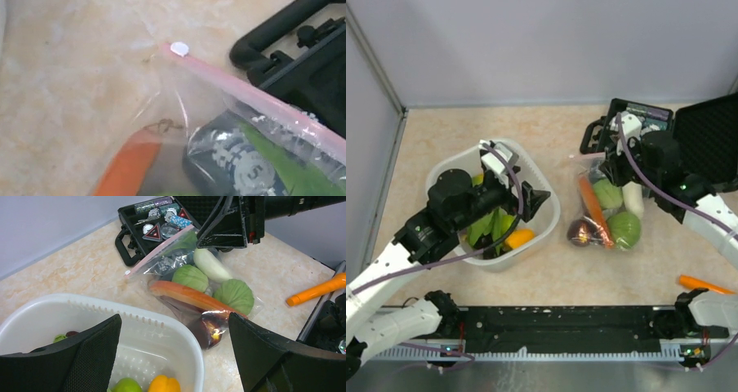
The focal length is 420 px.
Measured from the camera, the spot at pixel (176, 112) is 0.375 meters away.
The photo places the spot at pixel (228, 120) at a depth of 0.345 meters.
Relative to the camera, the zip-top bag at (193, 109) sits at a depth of 0.366 meters.
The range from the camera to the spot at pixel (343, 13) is 0.436 meters.
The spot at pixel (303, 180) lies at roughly 0.311 meters from the camera.
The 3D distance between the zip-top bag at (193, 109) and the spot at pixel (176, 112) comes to 0.017 meters.
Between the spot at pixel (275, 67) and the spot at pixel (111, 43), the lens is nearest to the spot at pixel (275, 67).
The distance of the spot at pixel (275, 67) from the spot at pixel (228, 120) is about 0.065 meters.
